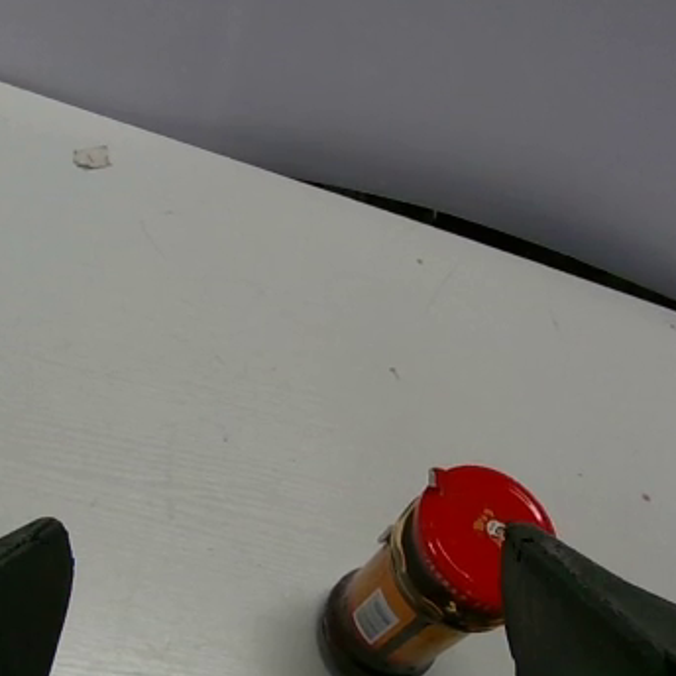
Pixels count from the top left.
Q: Is the fingertip distance to the red-lidded brown jar @ (427, 592) shorter than 80 mm? Yes or no?
A: No
Q: From the jaws, how far left or right is the red lid @ (466, 507) in millimetres?
A: Right: 70 mm
Q: Let me know the depth of the red lid @ (466, 507). (in millimetres)
A: About 323 mm
